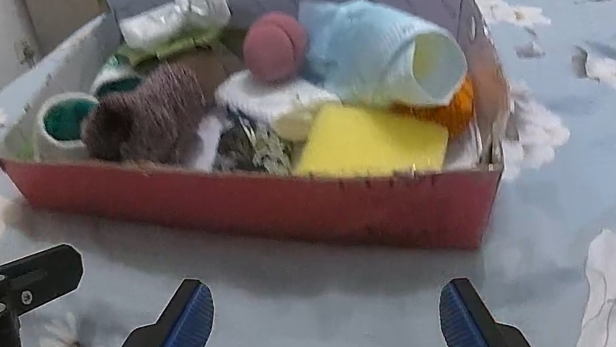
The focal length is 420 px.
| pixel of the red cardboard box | (259, 206) |
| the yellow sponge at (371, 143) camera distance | 19.9 centimetres |
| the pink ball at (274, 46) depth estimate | 23.6 centimetres |
